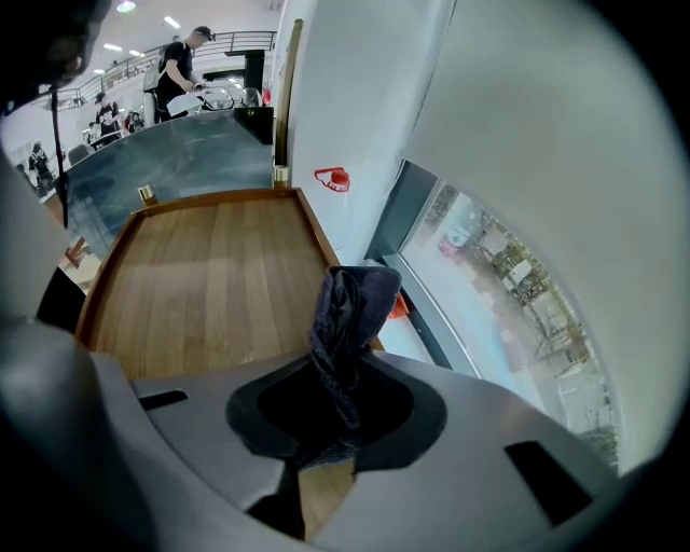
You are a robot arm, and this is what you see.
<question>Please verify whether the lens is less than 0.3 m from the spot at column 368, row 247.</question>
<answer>No</answer>
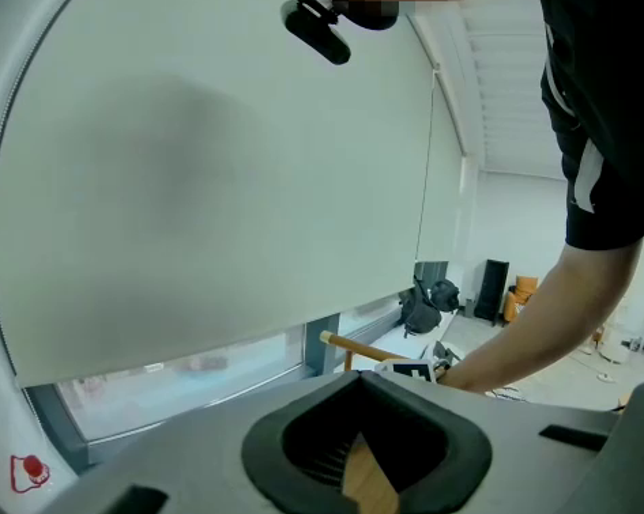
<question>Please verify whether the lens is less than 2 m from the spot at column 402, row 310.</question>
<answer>Yes</answer>
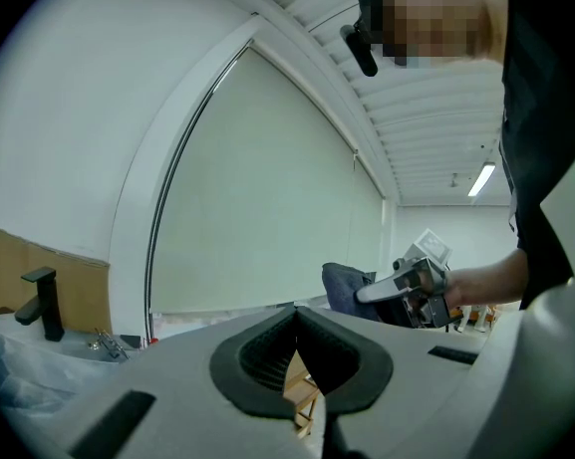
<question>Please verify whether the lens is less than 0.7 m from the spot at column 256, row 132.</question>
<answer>No</answer>
